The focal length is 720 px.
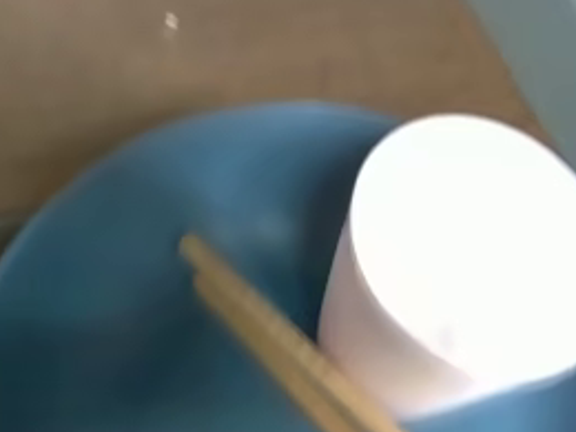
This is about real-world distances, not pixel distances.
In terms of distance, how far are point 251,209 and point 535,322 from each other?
0.380 feet

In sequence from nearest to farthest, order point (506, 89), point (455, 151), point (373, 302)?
point (373, 302)
point (455, 151)
point (506, 89)

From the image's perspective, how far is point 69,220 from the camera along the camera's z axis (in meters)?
0.218

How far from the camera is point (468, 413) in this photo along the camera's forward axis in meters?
0.248

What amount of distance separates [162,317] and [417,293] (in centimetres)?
10.4

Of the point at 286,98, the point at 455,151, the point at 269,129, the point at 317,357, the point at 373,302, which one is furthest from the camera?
the point at 286,98

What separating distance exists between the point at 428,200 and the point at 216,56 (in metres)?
0.158

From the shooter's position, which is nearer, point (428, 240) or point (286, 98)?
point (428, 240)

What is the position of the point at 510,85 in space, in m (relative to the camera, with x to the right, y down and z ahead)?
(0.108, -0.063, 0.343)

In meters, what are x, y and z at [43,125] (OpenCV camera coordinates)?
(-0.091, -0.034, 0.284)

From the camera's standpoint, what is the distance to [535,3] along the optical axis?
1.049 feet

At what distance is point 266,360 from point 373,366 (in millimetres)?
41

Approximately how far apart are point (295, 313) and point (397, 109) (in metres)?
0.113

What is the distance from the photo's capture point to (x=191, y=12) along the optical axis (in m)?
0.325

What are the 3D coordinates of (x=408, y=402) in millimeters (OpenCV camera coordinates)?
(36, 55, 208)

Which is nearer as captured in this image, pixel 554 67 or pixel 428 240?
pixel 428 240

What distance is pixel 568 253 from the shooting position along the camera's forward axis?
0.619 feet

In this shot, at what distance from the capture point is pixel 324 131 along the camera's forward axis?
249 millimetres

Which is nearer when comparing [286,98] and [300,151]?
[300,151]

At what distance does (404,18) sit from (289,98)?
3.18 inches

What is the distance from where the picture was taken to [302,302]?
0.856 ft

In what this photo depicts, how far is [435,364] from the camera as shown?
17.4cm

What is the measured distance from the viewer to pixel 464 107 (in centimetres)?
33.0
